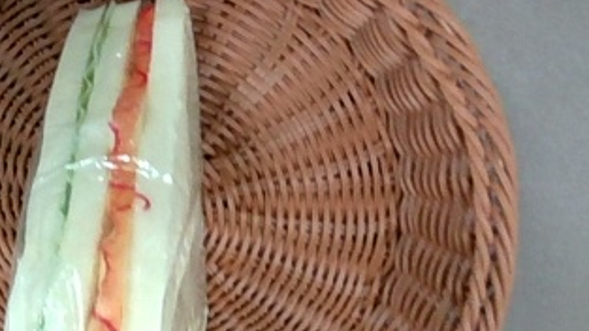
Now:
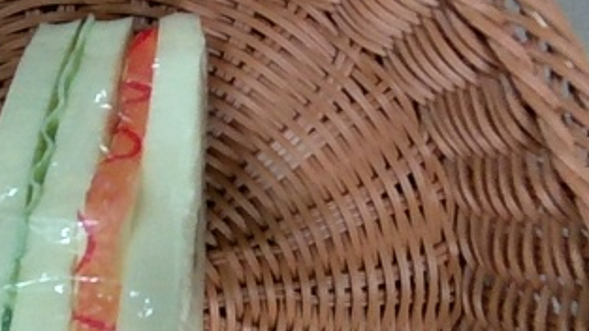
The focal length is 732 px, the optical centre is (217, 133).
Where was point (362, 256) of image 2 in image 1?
[320, 154]
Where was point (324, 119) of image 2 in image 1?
[281, 57]
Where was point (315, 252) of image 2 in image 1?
[285, 154]
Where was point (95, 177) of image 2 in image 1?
[117, 100]
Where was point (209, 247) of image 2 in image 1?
[208, 154]
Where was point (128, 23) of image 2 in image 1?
[138, 3]
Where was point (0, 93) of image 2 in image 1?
[56, 61]
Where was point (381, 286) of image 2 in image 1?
[336, 175]
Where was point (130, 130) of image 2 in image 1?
[140, 70]
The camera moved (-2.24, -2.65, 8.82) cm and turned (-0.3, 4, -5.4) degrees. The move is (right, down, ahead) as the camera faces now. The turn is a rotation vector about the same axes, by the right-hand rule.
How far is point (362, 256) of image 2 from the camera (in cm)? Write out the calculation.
Same point in image 1: (320, 154)
Lens distortion: small
Without the rotation = (320, 154) rotated by (0.3, -4, 5.4) degrees = (266, 157)
Shift in y = 157 - 256 = -99 px
Pixels from centre = 157 - 133 = 24 px
Depth = (focal length * move down - pixels from centre * move ahead) / shift = (732 * (-2.65) - 24 * 8.82) / (-99) = (-1939.8 - 211.68) / (-99) = -2151.48 / (-99) = 21.7 cm
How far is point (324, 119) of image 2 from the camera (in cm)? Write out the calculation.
Same point in image 1: (281, 57)
Lens distortion: small
Without the rotation = (281, 57) rotated by (0.3, -4, 5.4) degrees = (237, 57)
Shift in x = 237 - 324 = -87 px
Pixels from centre = 237 - 217 = 20 px
Depth = (focal length * move right - pixels from centre * move ahead) / shift = (732 * (-2.24) - 20 * 8.82) / (-87) = (-1639.68 - 176.4) / (-87) = -1816.08 / (-87) = 20.9 cm
